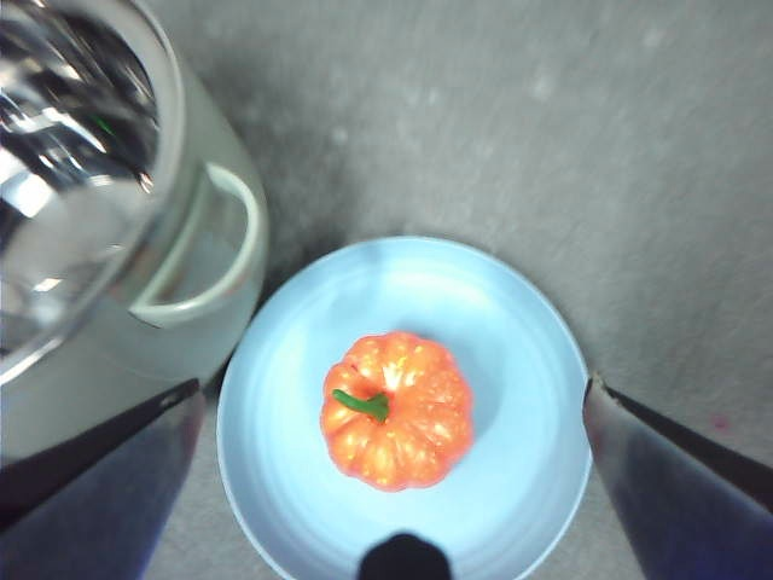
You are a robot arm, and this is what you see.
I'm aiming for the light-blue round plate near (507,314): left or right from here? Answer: right
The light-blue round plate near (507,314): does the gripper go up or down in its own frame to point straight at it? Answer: down
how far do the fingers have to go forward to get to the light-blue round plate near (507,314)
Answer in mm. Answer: 180
